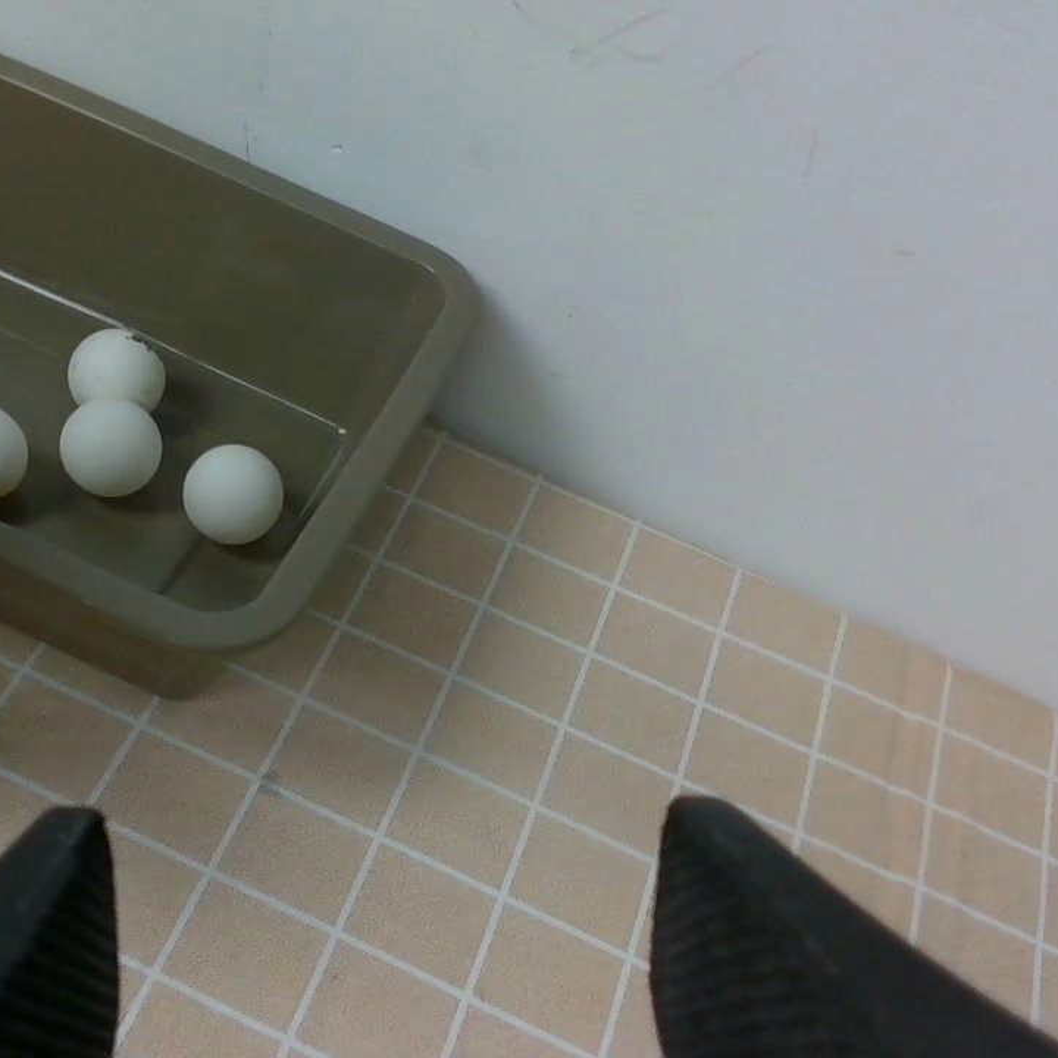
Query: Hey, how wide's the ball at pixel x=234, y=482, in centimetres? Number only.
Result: 4.0
